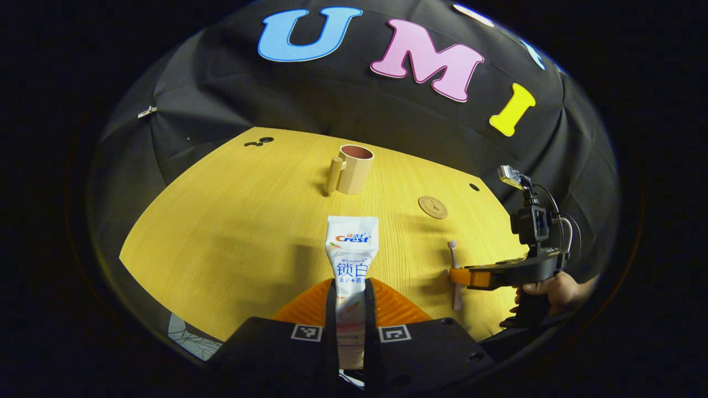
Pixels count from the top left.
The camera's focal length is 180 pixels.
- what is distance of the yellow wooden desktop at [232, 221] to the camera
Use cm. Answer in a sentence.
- It's 26.7cm away.
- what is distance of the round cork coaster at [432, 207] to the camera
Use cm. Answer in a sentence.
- It's 44.4cm away.
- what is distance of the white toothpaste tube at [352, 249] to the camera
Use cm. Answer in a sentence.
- It's 14.2cm away.
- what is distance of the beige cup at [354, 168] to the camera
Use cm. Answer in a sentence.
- It's 34.1cm away.
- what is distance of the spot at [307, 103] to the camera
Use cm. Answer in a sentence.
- It's 51.3cm away.
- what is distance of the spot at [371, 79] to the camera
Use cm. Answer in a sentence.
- It's 42.1cm away.
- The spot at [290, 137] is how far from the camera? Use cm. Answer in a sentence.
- It's roughly 56.9cm from the lens.
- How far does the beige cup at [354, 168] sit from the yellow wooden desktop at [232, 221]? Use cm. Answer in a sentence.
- It's about 26.0cm.
